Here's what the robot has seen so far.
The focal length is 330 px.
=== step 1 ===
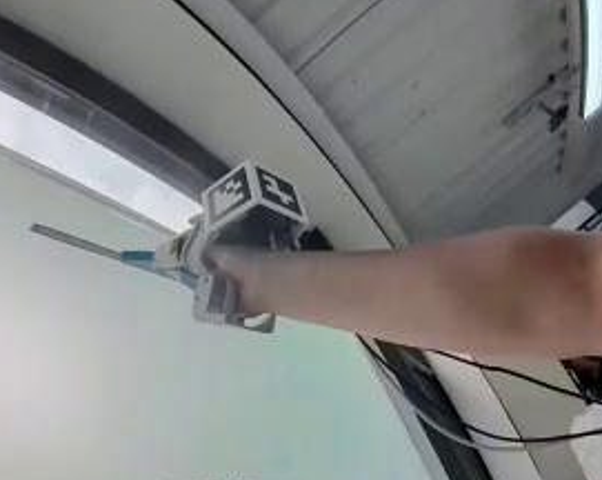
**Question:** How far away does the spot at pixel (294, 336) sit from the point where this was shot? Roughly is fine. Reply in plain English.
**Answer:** From the viewpoint of this photo, the spot at pixel (294, 336) is 32 inches away.

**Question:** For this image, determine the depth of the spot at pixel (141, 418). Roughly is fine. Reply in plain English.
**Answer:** The distance between the lens and the spot at pixel (141, 418) is 11 inches.

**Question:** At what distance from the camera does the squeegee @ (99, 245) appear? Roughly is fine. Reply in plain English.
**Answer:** From the viewpoint of this photo, the squeegee @ (99, 245) is 17 inches away.

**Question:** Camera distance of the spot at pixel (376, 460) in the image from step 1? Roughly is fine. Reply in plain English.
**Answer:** The spot at pixel (376, 460) in the image from step 1 has a depth from the camera of 28 inches.

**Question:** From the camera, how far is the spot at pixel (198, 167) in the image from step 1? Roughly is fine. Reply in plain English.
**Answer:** The camera is separated from the spot at pixel (198, 167) in the image from step 1 by 46 inches.

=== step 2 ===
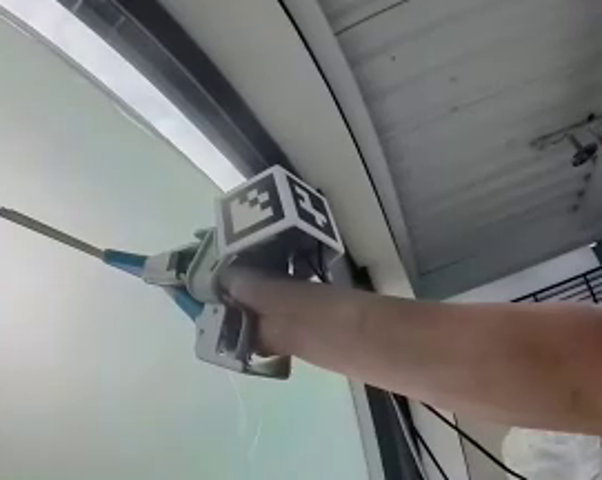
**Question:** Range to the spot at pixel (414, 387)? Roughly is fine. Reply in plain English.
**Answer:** The image puts the spot at pixel (414, 387) at a depth of 9 inches.

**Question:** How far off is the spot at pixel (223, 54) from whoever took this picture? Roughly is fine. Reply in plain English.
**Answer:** From where the picture was taken, the spot at pixel (223, 54) is about 44 inches away.

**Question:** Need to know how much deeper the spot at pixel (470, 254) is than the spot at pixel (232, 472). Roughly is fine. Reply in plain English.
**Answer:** The front-to-back separation from the spot at pixel (232, 472) back to the spot at pixel (470, 254) is 116 inches.

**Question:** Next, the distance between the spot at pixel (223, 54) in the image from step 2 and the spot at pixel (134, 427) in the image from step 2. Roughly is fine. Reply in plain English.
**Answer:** As the crow flies, the spot at pixel (223, 54) in the image from step 2 to the spot at pixel (134, 427) in the image from step 2 is 46 inches.

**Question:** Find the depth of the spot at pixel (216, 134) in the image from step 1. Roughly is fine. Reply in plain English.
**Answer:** The spot at pixel (216, 134) in the image from step 1 lies at roughly 46 inches from the camera.

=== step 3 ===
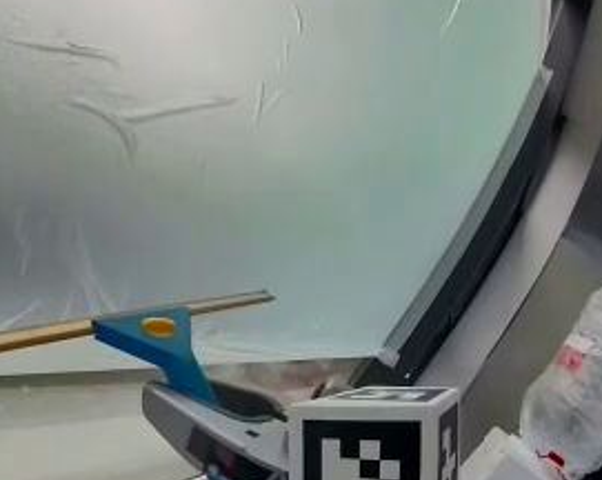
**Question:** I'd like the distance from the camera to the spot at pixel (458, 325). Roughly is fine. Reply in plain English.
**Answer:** The camera is separated from the spot at pixel (458, 325) by 77 inches.

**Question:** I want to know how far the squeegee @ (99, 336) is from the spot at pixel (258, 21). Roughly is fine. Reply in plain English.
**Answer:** As the crow flies, the squeegee @ (99, 336) to the spot at pixel (258, 21) is 11 inches.

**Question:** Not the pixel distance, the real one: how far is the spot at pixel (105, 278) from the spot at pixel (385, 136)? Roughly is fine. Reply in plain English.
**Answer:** The spot at pixel (105, 278) and the spot at pixel (385, 136) sit about 16 inches from each other.

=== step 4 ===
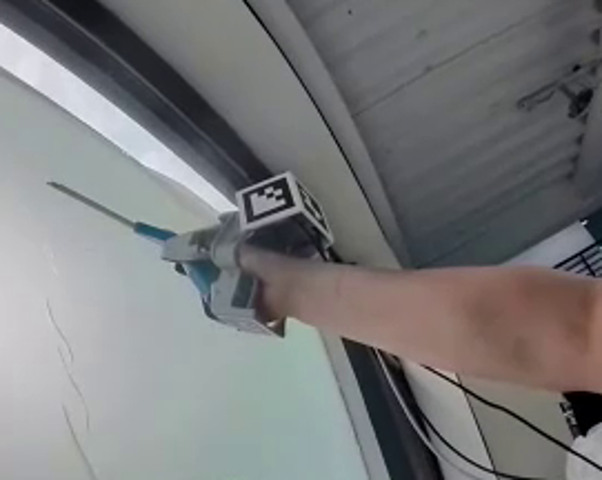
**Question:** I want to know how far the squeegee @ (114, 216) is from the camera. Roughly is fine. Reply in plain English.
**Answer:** The range from the camera to the squeegee @ (114, 216) is 17 inches.

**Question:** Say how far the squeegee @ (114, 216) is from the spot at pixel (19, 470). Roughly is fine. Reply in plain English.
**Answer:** The spot at pixel (19, 470) lies at a distance from the squeegee @ (114, 216) of about 14 inches.

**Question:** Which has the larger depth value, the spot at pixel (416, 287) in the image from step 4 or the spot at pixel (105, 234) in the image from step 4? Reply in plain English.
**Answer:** Ranking the spot at pixel (416, 287) in the image from step 4 and the spot at pixel (105, 234) in the image from step 4 by depth, the farther comes out as the spot at pixel (105, 234) in the image from step 4.

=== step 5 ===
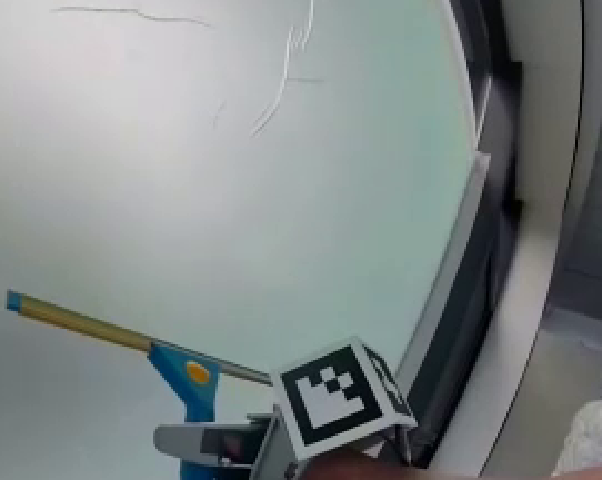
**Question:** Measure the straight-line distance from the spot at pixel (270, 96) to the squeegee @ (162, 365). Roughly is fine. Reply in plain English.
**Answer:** The vector from the spot at pixel (270, 96) to the squeegee @ (162, 365) has a length of 12 inches.

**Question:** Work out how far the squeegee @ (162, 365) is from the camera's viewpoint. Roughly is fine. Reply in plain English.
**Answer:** The depth of the squeegee @ (162, 365) is 10 inches.

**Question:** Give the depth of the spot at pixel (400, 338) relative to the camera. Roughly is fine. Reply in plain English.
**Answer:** The estimated depth of the spot at pixel (400, 338) from the camera is 34 inches.

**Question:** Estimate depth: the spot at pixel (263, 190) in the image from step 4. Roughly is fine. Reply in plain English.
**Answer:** From where the picture was taken, the spot at pixel (263, 190) in the image from step 4 is about 15 inches away.

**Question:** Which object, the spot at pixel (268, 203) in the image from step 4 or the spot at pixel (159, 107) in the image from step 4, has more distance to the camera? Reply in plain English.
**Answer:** Comparing the spot at pixel (159, 107) in the image from step 4 and the spot at pixel (268, 203) in the image from step 4, the more distant object is the spot at pixel (159, 107) in the image from step 4.

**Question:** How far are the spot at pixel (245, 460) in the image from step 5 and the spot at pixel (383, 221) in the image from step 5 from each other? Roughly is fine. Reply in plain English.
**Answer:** The segment joining the spot at pixel (245, 460) in the image from step 5 and the spot at pixel (383, 221) in the image from step 5 has a length of 20 inches.

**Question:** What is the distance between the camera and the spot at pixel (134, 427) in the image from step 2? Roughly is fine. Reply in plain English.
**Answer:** Looking through the camera, the spot at pixel (134, 427) in the image from step 2 is about 11 inches away.

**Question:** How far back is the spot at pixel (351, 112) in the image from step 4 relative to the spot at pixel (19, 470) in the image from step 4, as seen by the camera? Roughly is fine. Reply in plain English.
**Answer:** The additional distance from the camera to the spot at pixel (351, 112) in the image from step 4, beyond the spot at pixel (19, 470) in the image from step 4, is 62 inches.

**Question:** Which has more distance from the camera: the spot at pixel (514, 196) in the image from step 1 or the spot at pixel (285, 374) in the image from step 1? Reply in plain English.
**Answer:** Between the spot at pixel (514, 196) in the image from step 1 and the spot at pixel (285, 374) in the image from step 1, the one that lies farther from the camera is the spot at pixel (514, 196) in the image from step 1.

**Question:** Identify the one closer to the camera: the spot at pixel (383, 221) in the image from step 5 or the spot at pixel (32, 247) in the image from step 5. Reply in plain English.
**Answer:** Of the two, the spot at pixel (383, 221) in the image from step 5 and the spot at pixel (32, 247) in the image from step 5, the one nearest the camera is the spot at pixel (32, 247) in the image from step 5.

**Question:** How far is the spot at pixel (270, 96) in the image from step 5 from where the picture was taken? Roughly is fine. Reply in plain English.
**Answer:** The camera sees the spot at pixel (270, 96) in the image from step 5 at a depth of 14 inches.

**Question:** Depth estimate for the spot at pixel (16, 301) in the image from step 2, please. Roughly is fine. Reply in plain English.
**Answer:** The spot at pixel (16, 301) in the image from step 2 sits 9 inches from the camera.

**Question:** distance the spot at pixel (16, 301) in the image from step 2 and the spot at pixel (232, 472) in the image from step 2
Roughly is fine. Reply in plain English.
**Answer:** Measured point to point, the spot at pixel (16, 301) in the image from step 2 and the spot at pixel (232, 472) in the image from step 2 are 15 inches apart.

